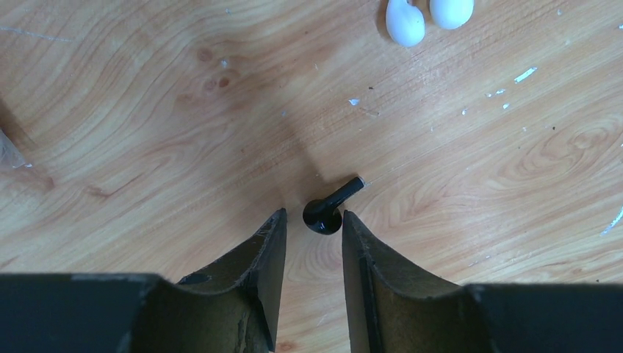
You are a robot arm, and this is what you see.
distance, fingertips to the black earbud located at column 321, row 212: 0.6 centimeters
